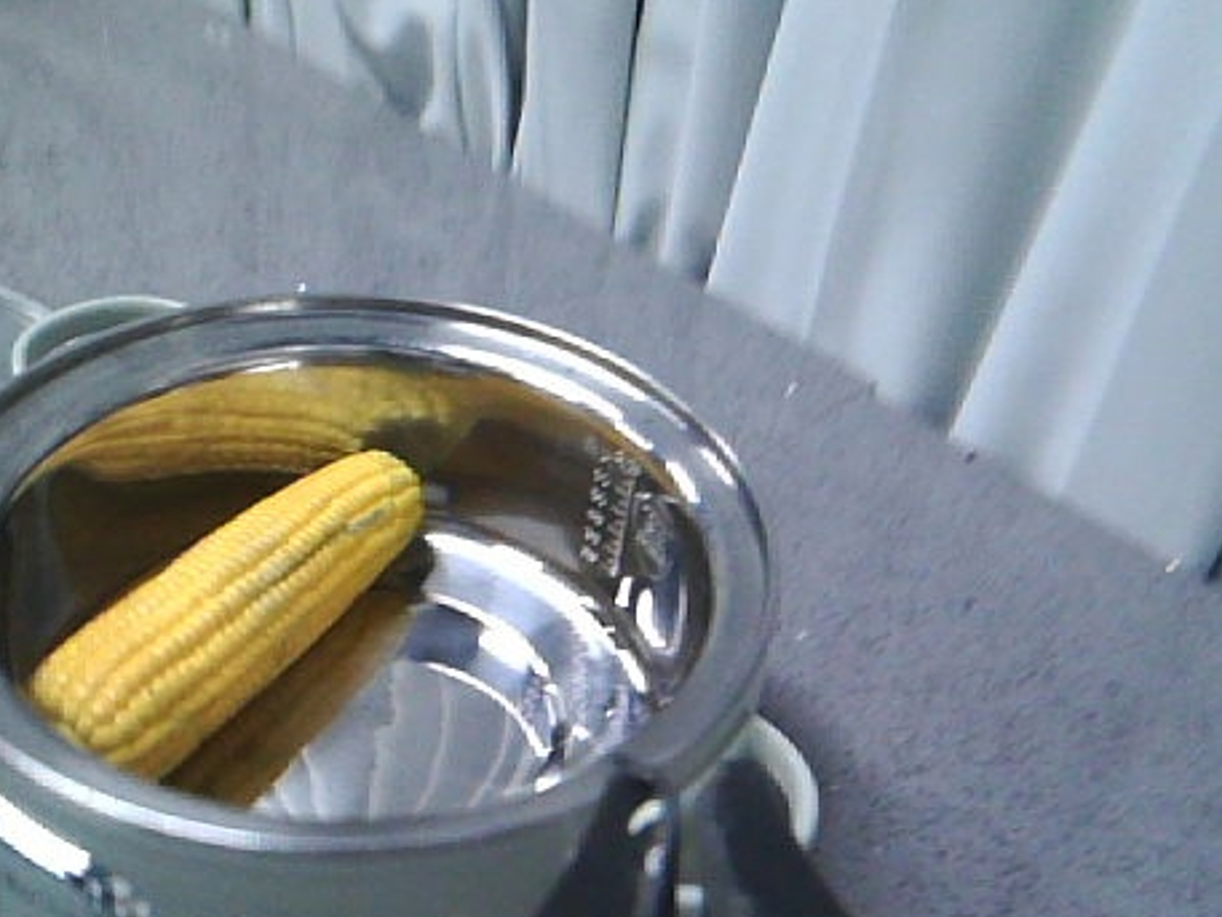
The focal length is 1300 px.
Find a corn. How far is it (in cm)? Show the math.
Position in the image: (177, 656)
Edges: (189, 548), (290, 663)
Size in pixels = sqrt((290 - 189)^2 + (663 - 548)^2) = 153 px
True size ≈ 4.6 cm
Depth = focal length * true size / size in pixels = 1300 * 4.6 / 153 = 39.1 cm
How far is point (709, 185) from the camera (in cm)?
76.6
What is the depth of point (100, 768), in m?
0.295
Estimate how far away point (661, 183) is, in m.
0.800
